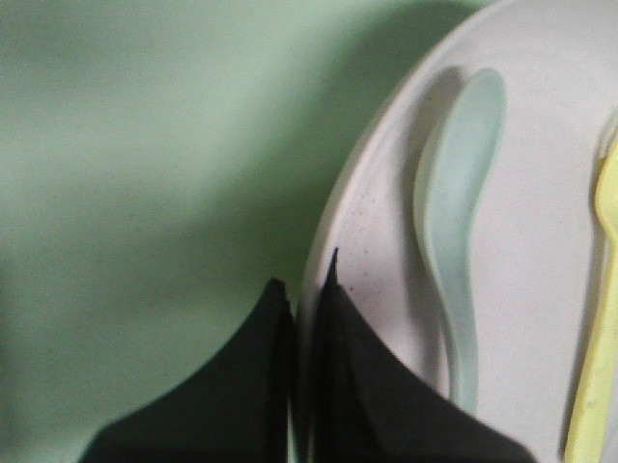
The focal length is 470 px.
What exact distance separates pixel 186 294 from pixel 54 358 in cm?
3.9

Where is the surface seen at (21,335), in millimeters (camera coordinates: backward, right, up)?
(-125, -76, -33)

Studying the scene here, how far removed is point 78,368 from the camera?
5.23 inches

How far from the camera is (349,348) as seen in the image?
8.5 cm

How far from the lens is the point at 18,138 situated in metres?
0.126

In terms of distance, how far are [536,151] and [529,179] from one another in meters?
0.012

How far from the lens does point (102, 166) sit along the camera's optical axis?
0.448ft

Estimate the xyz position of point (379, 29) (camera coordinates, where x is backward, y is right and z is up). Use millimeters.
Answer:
(-188, 28, 71)

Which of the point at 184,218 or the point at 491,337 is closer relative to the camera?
the point at 184,218

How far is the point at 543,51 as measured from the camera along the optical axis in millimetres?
180

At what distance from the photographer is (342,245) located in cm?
14.7

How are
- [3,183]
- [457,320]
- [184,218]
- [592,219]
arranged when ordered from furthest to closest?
1. [592,219]
2. [457,320]
3. [184,218]
4. [3,183]

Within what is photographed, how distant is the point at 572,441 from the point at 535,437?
0.024 m

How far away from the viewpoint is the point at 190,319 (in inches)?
5.86

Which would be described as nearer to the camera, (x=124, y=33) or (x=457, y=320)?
(x=124, y=33)

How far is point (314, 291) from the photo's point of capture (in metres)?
0.116

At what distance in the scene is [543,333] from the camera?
0.693ft

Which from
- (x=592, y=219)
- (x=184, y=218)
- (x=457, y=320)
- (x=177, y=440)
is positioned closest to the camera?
(x=177, y=440)

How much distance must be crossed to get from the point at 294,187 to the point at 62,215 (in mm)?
73

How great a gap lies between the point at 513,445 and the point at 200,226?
111mm

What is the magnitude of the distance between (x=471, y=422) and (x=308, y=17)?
0.480ft

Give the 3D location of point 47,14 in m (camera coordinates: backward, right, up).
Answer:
(-0.130, -0.071, 0.053)

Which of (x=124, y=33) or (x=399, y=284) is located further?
(x=399, y=284)
